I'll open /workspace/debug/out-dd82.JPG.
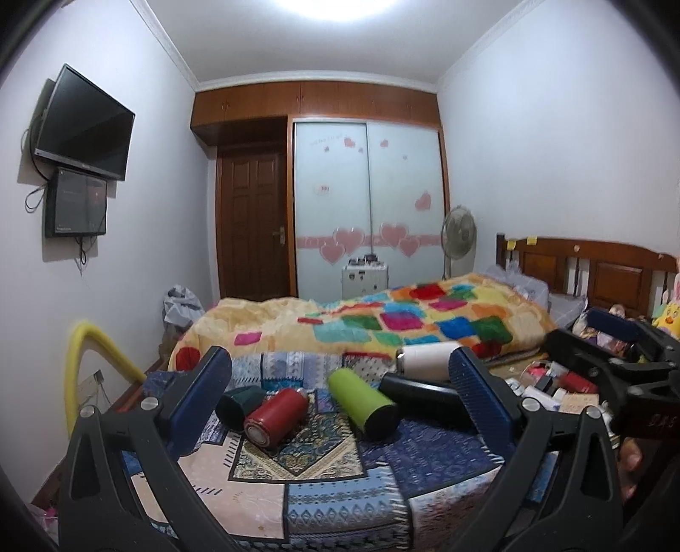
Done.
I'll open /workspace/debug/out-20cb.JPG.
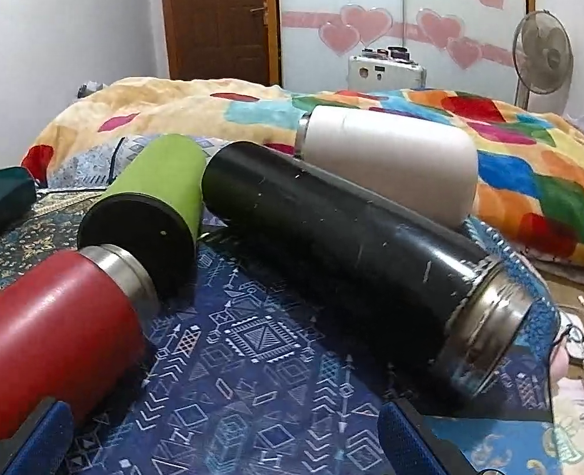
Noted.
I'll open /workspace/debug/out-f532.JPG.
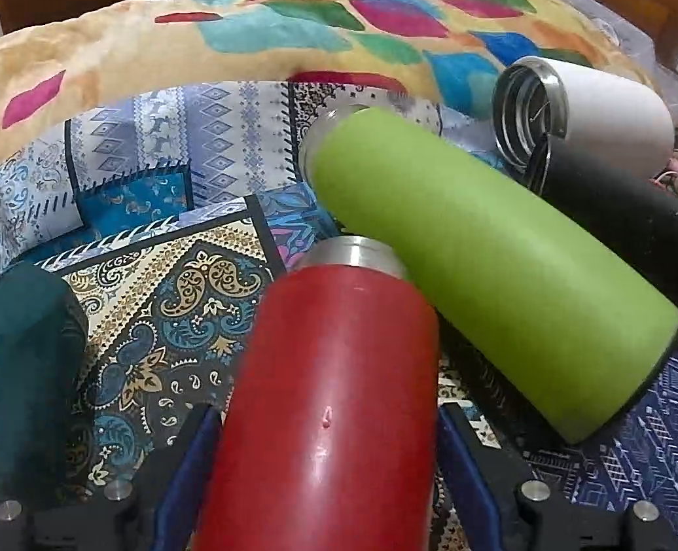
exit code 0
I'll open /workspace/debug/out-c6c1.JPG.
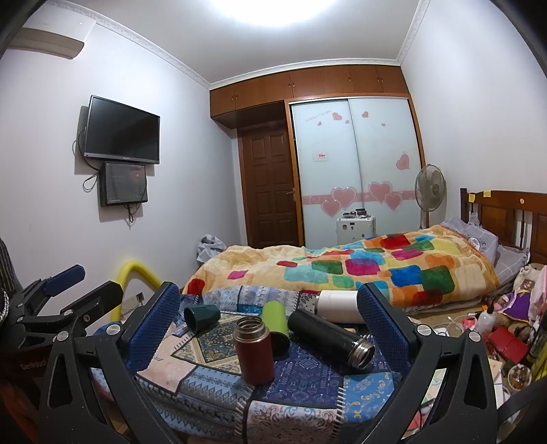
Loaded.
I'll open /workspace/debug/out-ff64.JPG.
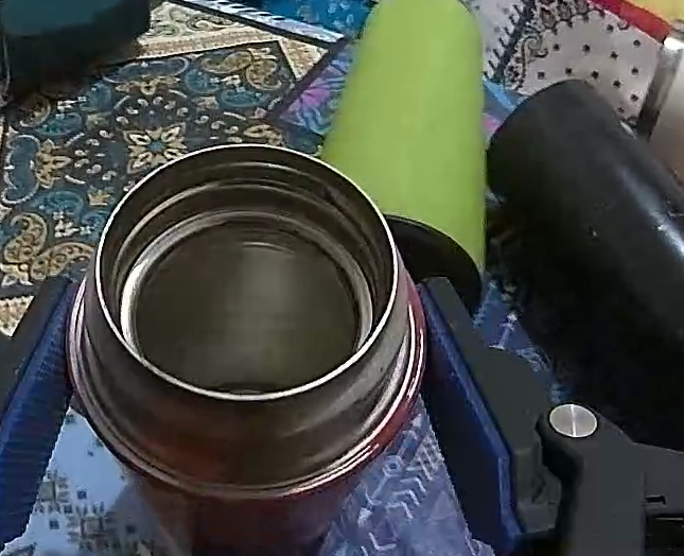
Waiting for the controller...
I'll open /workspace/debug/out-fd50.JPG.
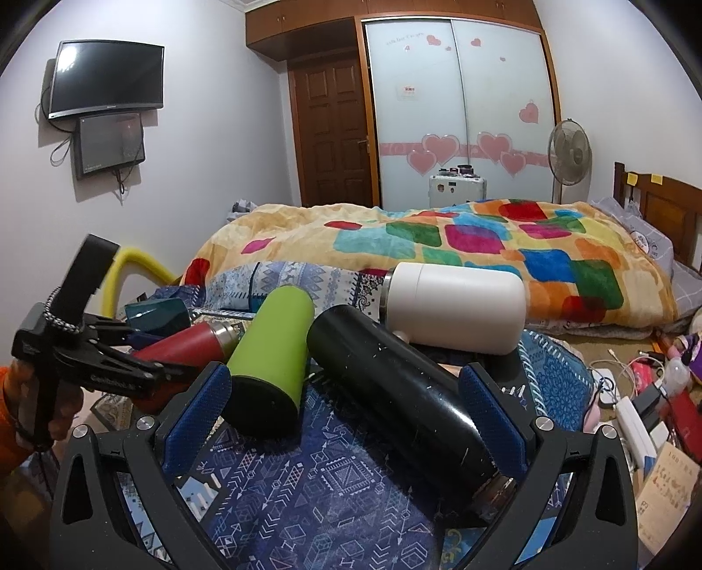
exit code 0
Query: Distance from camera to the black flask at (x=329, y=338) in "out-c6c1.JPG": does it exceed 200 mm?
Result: Yes
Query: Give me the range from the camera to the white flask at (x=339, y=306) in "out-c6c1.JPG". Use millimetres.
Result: 447 mm
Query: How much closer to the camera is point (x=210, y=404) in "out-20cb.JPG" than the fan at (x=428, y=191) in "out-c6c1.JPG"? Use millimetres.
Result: 1303 mm
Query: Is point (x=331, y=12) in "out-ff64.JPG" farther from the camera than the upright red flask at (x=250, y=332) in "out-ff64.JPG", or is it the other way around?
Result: Point (x=331, y=12) in "out-ff64.JPG"
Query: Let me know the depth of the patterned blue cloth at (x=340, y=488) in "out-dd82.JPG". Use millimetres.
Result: 242 mm
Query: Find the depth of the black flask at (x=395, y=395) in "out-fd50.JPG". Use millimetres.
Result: 150 mm
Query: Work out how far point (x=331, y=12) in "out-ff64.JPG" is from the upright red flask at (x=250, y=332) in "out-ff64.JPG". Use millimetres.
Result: 437 mm
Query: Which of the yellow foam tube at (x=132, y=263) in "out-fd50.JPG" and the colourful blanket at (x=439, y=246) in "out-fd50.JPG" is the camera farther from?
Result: The yellow foam tube
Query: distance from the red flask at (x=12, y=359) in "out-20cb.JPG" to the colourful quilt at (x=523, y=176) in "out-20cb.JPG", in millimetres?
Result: 779 mm
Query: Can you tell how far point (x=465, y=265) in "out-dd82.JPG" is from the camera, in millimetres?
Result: 2166 mm
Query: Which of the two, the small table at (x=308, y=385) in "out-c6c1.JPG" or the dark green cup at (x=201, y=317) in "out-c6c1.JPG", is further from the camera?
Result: The dark green cup
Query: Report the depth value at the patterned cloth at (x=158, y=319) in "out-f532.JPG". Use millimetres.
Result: 169 mm
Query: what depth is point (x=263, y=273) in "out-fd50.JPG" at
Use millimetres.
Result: 556 mm
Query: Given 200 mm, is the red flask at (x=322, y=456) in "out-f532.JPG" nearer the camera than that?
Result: Yes
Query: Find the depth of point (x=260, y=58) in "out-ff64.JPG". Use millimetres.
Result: 343 mm
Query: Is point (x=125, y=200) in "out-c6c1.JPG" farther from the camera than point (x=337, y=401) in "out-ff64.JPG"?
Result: Yes
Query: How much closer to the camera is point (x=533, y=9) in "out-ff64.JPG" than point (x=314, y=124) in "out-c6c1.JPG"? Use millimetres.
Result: 1675 mm
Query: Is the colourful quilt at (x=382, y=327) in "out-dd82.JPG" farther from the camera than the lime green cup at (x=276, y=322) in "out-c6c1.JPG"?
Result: Yes
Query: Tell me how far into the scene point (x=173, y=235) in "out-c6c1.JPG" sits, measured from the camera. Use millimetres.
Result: 1771 mm
